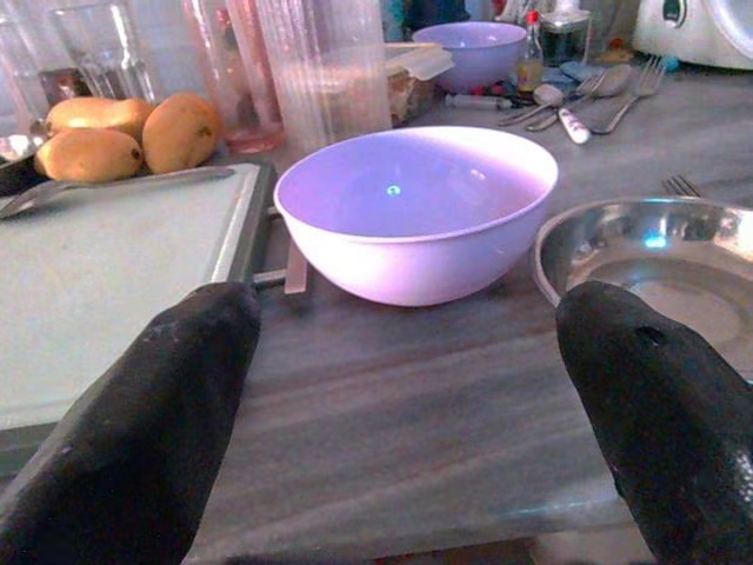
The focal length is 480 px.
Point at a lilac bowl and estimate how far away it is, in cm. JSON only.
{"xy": [414, 210], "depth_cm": 28.8}
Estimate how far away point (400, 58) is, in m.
0.458
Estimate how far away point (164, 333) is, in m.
0.071
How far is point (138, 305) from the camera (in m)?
0.244
